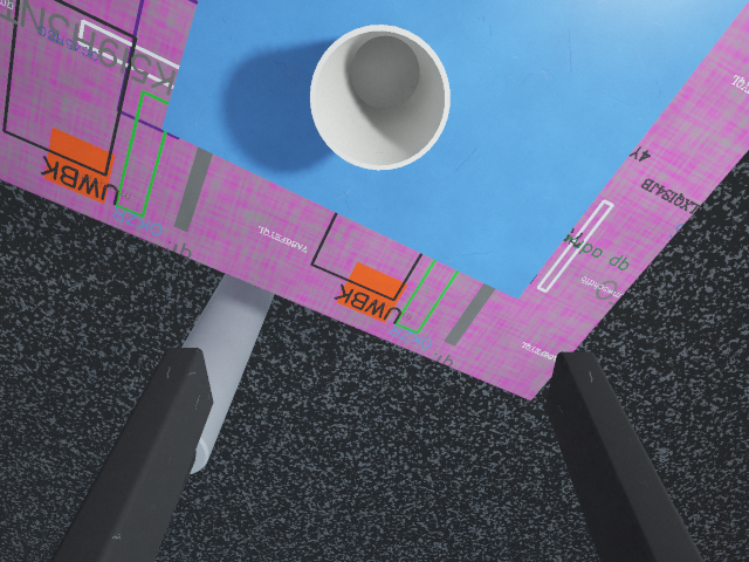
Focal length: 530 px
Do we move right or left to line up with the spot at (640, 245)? Right.
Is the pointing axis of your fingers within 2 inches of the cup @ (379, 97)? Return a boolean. True
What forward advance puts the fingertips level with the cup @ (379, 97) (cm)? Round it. 35 centimeters.
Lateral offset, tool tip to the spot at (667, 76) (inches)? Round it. Right 8 inches.
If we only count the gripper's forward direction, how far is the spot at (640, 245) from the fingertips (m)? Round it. 0.34 meters.
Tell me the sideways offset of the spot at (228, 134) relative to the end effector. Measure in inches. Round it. Left 5 inches.
